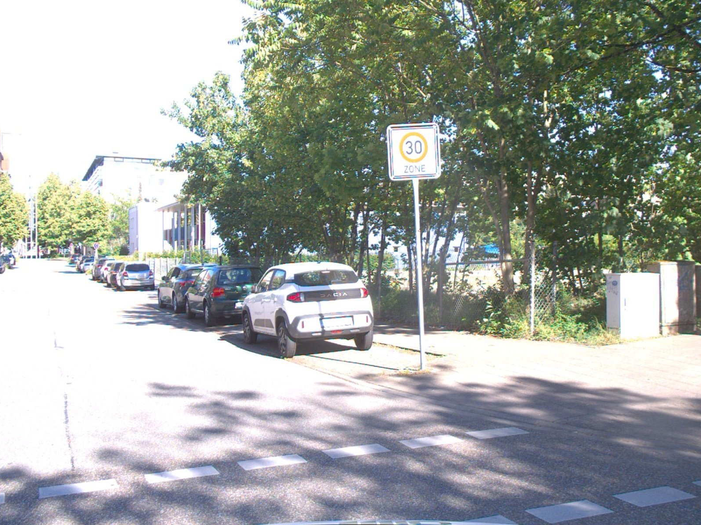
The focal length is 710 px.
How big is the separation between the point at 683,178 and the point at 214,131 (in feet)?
68.4

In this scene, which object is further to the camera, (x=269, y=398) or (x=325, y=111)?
(x=325, y=111)

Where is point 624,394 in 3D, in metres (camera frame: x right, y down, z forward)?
(2.93, 1.34, 7.53)

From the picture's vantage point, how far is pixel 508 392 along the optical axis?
311 inches

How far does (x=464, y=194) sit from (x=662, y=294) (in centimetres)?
637

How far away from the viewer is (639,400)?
7.26 metres

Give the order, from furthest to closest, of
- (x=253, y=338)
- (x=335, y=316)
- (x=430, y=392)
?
(x=253, y=338), (x=335, y=316), (x=430, y=392)

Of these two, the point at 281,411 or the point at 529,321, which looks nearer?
the point at 281,411

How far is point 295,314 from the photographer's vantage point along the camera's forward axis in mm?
11312

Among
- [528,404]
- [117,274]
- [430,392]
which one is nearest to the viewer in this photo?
[528,404]

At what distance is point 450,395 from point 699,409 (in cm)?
253

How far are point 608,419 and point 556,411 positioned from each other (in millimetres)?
535

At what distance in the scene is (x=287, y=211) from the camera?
2300 centimetres

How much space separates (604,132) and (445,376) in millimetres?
7576

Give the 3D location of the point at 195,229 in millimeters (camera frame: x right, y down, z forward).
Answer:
(-15744, -3201, 71794)

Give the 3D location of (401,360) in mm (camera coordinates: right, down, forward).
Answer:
(750, 1393, 10518)

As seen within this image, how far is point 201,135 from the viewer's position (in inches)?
1164

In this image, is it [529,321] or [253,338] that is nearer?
[529,321]

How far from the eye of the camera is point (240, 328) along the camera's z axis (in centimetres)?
1670

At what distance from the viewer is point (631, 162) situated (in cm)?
1113

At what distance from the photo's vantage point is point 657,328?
11192mm

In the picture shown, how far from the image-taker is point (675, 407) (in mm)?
6970

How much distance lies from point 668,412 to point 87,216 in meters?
66.1
